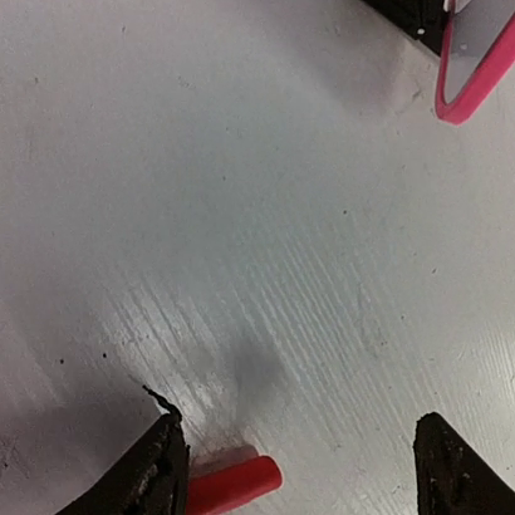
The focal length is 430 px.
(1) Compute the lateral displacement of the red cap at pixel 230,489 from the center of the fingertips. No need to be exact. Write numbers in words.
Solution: left: two centimetres
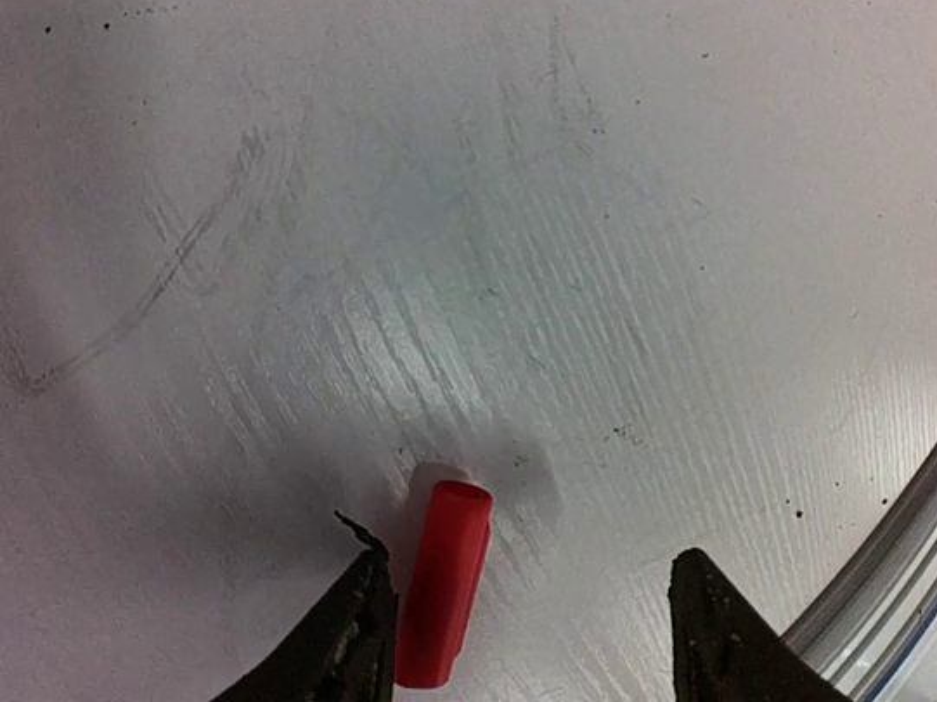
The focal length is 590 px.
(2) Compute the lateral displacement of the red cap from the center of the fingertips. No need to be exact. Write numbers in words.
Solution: left: two centimetres
